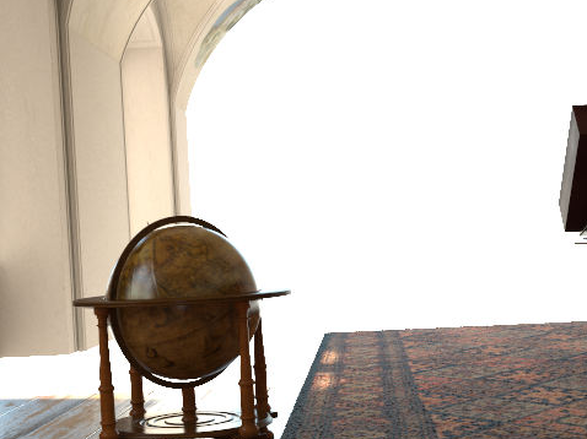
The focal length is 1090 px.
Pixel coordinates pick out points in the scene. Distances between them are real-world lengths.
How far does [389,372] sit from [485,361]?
1.09m

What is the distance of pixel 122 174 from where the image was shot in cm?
1678

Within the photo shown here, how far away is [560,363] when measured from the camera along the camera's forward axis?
991 cm

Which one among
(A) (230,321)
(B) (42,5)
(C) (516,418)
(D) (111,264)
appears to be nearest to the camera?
(A) (230,321)

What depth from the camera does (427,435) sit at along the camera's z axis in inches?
261

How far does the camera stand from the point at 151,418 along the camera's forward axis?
6.50 metres

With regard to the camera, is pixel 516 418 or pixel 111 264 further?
pixel 111 264

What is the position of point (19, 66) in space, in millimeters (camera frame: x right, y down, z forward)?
(-3408, -1891, 13617)

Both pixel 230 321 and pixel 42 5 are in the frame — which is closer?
pixel 230 321

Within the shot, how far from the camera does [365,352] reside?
11722mm

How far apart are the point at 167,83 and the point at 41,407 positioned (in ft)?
44.5

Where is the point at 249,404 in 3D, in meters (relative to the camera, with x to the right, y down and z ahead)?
(-0.24, 1.01, 5.91)

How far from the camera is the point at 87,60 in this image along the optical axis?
15.1 metres

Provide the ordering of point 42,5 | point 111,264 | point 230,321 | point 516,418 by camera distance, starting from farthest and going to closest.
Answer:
point 111,264, point 42,5, point 516,418, point 230,321

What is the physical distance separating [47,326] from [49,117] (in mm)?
2612

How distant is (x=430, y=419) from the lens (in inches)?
283

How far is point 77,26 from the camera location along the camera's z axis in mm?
14545

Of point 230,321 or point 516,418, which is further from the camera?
point 516,418

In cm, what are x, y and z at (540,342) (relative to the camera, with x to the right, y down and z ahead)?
(270, 135, 1186)

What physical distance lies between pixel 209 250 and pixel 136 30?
15.8m

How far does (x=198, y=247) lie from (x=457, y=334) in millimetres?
7843

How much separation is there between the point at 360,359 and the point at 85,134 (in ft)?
18.5

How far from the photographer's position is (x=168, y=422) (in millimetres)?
6282
